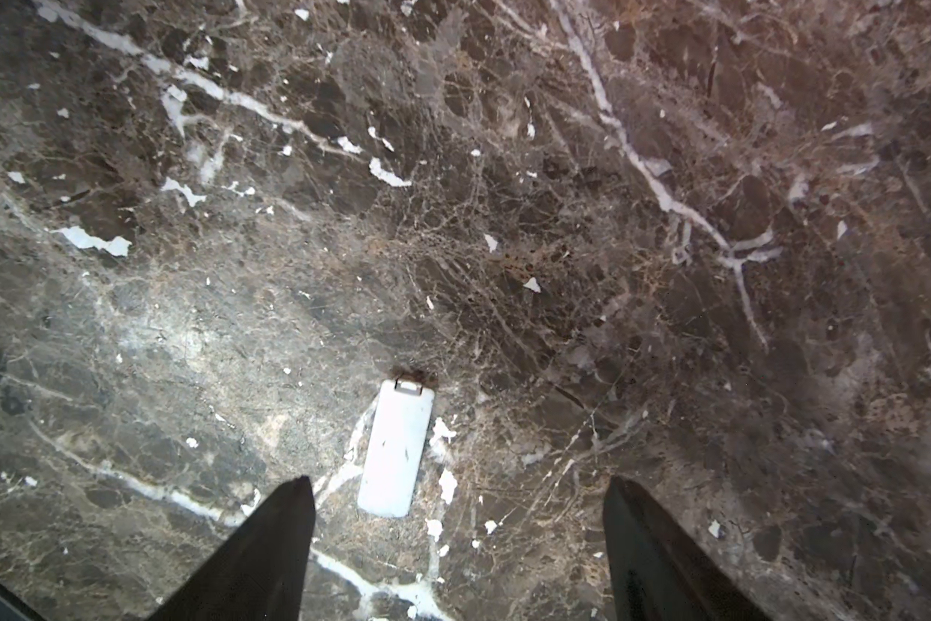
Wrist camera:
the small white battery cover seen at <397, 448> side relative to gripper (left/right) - left
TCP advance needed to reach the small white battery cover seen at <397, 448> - 72mm
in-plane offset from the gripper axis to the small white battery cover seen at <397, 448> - left by 25mm and down by 64mm
